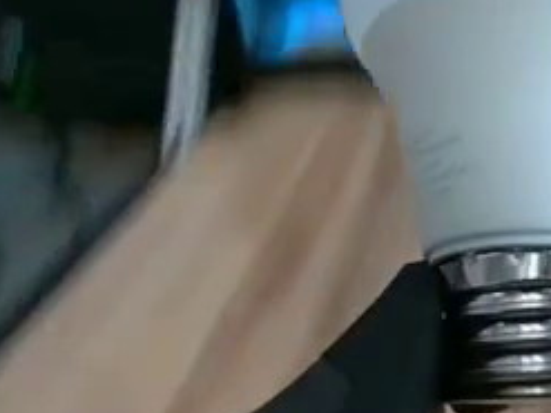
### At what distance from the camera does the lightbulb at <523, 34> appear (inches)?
3.7 in

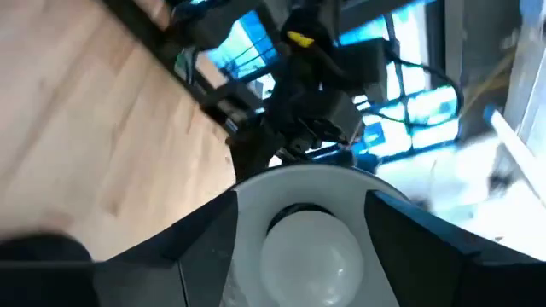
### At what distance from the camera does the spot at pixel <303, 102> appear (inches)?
10.5 in

